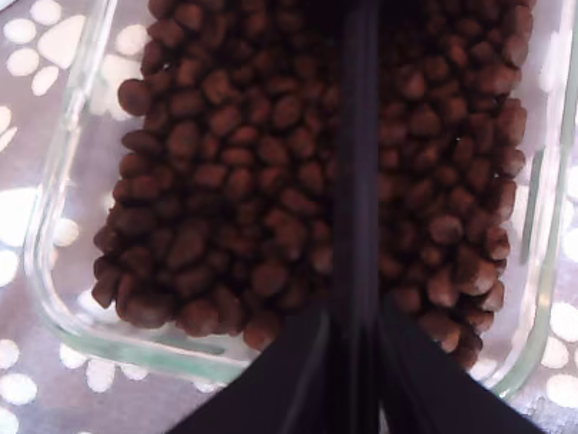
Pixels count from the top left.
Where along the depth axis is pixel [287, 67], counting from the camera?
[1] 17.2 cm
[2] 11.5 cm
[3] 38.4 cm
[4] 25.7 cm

[1]

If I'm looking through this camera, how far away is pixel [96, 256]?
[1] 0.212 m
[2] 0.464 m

[1]

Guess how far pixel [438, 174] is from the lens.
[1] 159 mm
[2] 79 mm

[1]

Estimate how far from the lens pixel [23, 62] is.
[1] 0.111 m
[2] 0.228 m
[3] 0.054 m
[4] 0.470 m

[2]

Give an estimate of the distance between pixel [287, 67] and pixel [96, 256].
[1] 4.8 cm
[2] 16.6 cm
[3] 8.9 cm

[3]

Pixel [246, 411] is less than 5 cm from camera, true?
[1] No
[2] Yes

[1]

